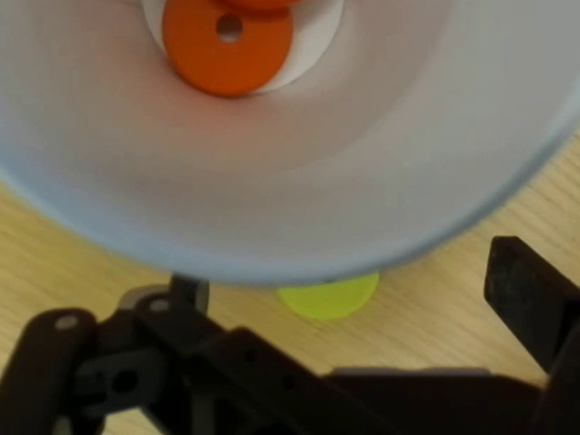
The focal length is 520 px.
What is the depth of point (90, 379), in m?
0.103
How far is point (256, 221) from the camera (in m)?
0.075
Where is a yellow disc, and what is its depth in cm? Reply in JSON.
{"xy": [332, 300], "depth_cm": 17.5}
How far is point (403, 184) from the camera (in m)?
0.076
